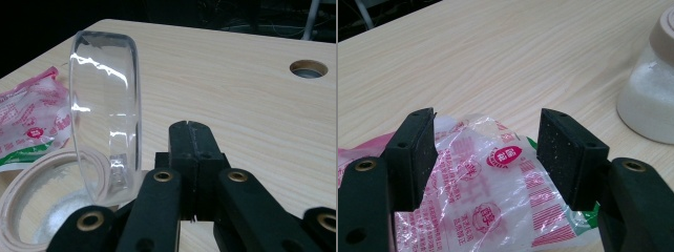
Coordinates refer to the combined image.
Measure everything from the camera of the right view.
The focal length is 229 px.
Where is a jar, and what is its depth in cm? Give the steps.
Position in the image: (665, 100)
Edge pixels: (655, 24), (655, 141)
Apparent span = 141 - 24 = 117 px
Real span: about 9.9 cm
Distance = focal length * real span / apparent span = 229 * 9.9 / 117 = 19.4 cm
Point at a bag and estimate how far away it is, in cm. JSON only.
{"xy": [486, 174], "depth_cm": 17.3}
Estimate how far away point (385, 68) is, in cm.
33.7
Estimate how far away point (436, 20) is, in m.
0.413
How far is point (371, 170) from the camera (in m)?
0.069
